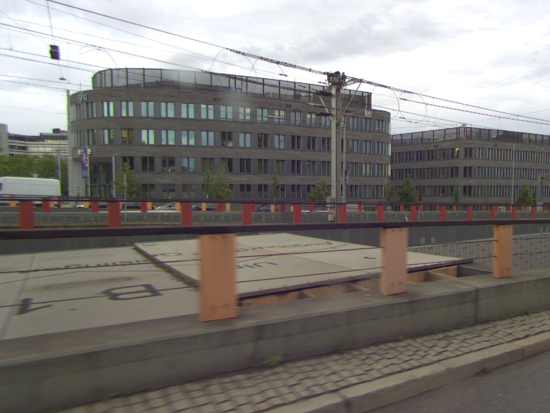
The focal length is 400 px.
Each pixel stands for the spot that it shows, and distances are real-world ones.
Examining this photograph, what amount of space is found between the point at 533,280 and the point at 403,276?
2.36 meters

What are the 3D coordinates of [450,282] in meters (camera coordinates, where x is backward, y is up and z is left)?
(-4.54, -0.85, -2.06)

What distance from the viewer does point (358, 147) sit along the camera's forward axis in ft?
220

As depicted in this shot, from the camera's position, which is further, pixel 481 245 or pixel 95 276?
pixel 481 245

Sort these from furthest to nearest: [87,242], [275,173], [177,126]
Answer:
[177,126], [275,173], [87,242]

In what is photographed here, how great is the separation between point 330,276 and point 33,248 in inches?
292

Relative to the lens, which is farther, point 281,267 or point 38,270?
point 38,270

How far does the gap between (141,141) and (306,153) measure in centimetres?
2412

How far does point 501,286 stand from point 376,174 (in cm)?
6593

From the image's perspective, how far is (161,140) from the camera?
57.0 meters

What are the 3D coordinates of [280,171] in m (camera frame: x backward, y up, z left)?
(-61.61, 5.10, -0.98)

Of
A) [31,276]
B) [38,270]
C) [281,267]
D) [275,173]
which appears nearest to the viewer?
[281,267]

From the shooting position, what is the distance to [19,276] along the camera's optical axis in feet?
21.1

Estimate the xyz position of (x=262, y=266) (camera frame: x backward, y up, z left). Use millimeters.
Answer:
(-6275, -892, 183)

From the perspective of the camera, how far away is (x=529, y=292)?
5207 mm

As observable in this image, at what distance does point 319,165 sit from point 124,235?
178 ft

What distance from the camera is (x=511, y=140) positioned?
67.0 metres

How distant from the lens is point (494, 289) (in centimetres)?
479

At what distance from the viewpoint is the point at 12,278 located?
636cm

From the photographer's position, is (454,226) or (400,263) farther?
(454,226)

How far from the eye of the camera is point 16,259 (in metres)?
8.08

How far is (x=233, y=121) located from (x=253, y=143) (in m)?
4.14

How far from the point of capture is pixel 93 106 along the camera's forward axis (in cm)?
5736
